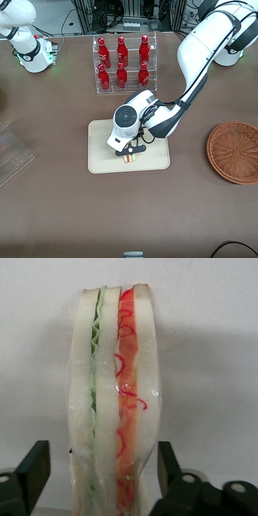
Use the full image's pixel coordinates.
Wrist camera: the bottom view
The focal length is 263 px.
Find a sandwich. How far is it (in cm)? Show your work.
Pixel: (112, 397)
Edges: (68, 404), (161, 404)
Apparent span = 161 - 68 = 93 px
Real span ≈ 4.8 cm
Depth = focal length · real span / apparent span = 263 · 4.8 / 93 = 13.6 cm
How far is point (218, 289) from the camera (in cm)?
18.3
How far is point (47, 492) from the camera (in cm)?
23.6
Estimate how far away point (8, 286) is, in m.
0.183
